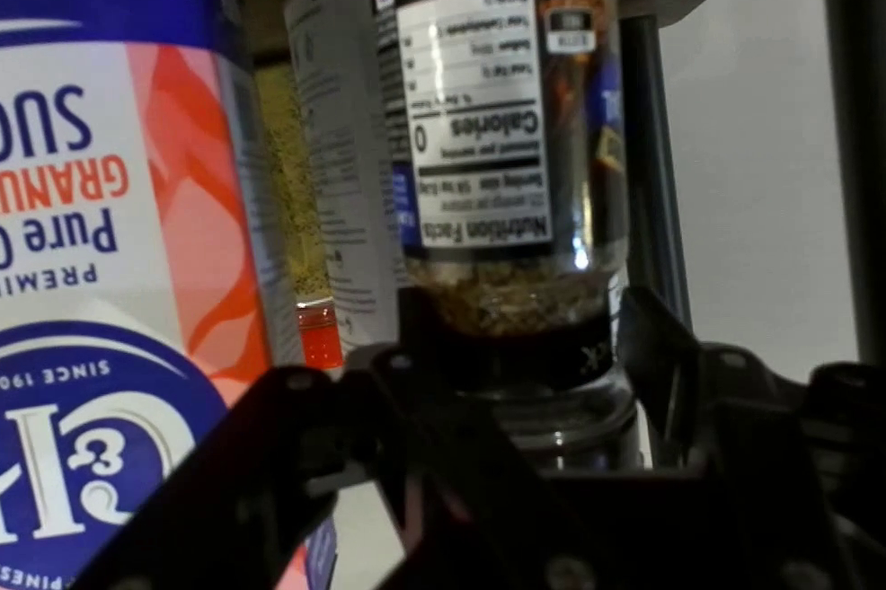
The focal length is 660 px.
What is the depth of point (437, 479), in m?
0.090
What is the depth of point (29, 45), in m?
0.133
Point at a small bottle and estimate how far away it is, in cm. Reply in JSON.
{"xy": [497, 21], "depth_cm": 12.4}
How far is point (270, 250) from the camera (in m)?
0.159
